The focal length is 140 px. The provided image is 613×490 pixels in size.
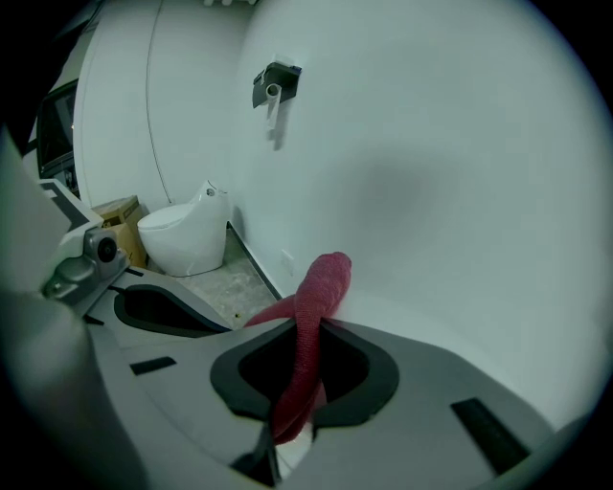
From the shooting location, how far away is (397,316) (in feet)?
0.95

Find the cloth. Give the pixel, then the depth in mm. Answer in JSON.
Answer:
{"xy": [304, 359], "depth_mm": 81}

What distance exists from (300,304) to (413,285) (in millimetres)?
274

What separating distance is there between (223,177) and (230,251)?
0.72 metres

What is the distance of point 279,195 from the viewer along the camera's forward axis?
22.79 inches

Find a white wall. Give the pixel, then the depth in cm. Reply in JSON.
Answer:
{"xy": [412, 143], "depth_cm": 19.3}

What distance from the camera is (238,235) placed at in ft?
4.22

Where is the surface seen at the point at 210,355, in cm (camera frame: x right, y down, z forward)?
(-4.1, 4.7, 4.6)

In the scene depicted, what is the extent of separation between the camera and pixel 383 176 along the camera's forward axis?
256mm

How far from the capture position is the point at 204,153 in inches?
39.21

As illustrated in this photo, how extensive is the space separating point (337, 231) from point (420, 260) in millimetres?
213

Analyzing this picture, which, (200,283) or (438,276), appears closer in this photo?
(438,276)

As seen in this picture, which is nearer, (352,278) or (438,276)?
(438,276)

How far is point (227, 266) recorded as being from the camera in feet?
3.44

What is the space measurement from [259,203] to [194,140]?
3.221ft

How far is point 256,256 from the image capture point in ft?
3.31

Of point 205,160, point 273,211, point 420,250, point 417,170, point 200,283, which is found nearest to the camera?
point 417,170

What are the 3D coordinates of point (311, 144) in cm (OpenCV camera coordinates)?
(1.3, -30.0, 37.5)

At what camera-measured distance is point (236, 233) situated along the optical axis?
1.35 metres
